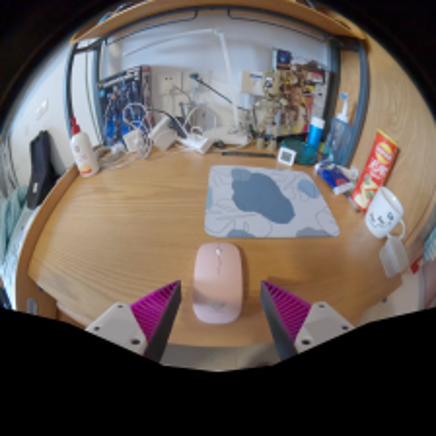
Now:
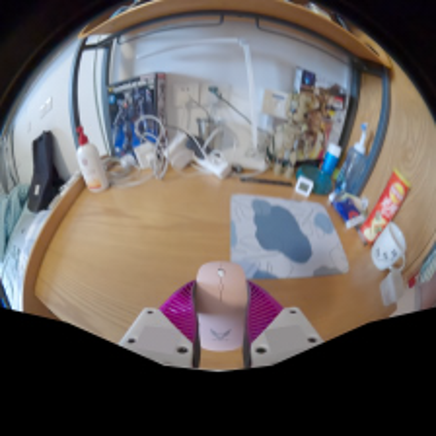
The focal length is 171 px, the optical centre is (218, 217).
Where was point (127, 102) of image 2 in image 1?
[115, 94]
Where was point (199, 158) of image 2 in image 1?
[182, 138]
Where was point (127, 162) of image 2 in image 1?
[117, 149]
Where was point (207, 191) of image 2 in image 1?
[188, 165]
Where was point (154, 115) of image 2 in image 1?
[140, 102]
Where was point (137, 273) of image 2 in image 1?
[116, 237]
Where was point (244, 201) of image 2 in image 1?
[223, 170]
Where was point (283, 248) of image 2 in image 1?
[261, 209]
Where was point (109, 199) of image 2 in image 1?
[99, 180]
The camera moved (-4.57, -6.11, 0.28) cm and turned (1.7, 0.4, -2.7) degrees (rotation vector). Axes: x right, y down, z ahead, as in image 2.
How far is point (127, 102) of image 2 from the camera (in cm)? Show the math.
Same point in image 1: (115, 94)
Lens distortion: too large to triangulate
Depth by eye ≈ 38.7 cm
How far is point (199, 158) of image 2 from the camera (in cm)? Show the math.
Same point in image 1: (182, 138)
Lens distortion: too large to triangulate
Depth by eye ≈ 46.9 cm
